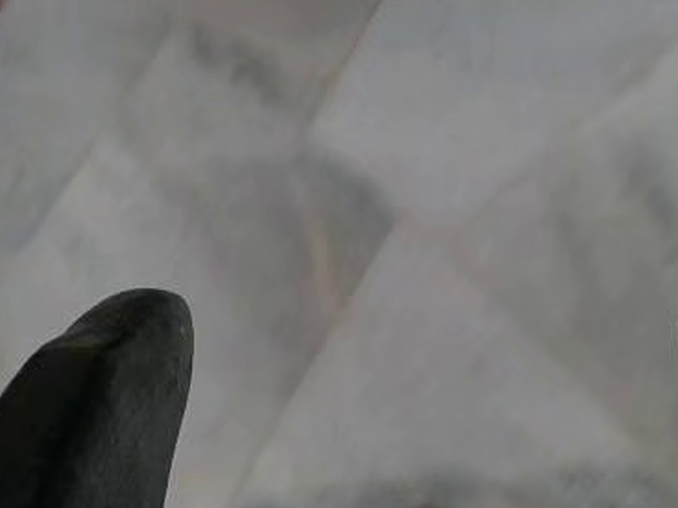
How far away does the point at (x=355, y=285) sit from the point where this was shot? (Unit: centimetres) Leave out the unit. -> 70.5
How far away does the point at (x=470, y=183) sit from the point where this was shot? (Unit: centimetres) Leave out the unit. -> 71.5
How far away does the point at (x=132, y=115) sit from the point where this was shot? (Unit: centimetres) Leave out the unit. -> 79.8
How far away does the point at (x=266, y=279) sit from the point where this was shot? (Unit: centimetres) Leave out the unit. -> 71.8
